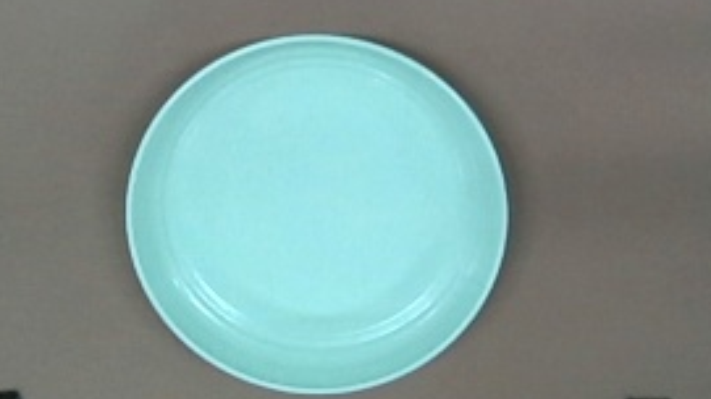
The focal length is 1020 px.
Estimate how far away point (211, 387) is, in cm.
57.4
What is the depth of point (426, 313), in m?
0.55
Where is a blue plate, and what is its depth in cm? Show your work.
Position in the image: (316, 198)
Edges: (186, 84), (447, 345)
Size in pixels = √((447 − 186)² + (345 − 84)²) = 369 px
Actual size ≈ 19.7 cm
Depth = focal length × actual size ÷ size in pixels = 1020 × 19.7 ÷ 369 = 54.5 cm
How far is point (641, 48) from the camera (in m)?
0.54
